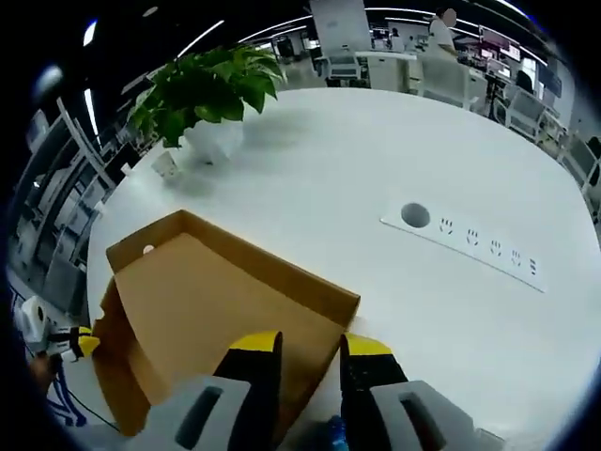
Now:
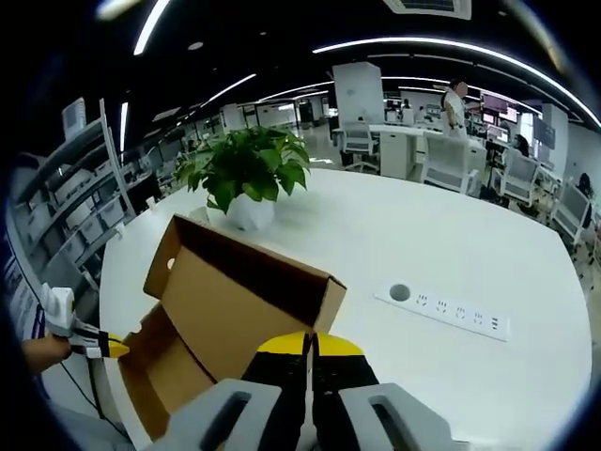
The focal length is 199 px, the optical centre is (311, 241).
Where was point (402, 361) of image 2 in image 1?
[427, 319]
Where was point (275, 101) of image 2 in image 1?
[251, 43]
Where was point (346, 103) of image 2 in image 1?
[327, 35]
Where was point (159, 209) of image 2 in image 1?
[135, 172]
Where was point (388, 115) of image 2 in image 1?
[375, 43]
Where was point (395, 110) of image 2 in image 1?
[383, 39]
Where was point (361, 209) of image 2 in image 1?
[351, 120]
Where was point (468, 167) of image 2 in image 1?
[468, 93]
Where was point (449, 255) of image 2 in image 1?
[469, 171]
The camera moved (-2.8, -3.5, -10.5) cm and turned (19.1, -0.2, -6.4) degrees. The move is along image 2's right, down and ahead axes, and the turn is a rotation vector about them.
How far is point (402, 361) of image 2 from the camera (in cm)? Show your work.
In image 1: (427, 319)
Lens distortion: too large to triangulate
Depth by eye ~ 23.4 cm
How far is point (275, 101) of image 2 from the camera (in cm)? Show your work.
In image 1: (251, 43)
Lens distortion: too large to triangulate
Depth by eye ~ 495.4 cm
